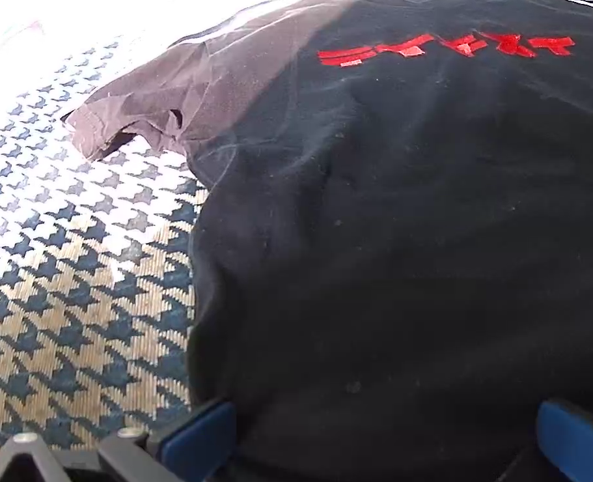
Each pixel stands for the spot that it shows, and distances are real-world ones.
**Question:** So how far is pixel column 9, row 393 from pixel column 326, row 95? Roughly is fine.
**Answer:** It comes to 24 centimetres.

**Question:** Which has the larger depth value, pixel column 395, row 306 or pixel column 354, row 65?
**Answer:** Pixel column 354, row 65 is the farther one.

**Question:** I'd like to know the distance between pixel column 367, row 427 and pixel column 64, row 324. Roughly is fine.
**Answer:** Best guess: 14 centimetres.

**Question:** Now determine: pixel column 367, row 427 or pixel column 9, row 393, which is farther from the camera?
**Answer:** It's pixel column 9, row 393.

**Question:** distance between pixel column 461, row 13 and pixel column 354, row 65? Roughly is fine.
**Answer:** Just about 14 centimetres.

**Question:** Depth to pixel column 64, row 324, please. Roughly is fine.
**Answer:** It's 20 centimetres away.

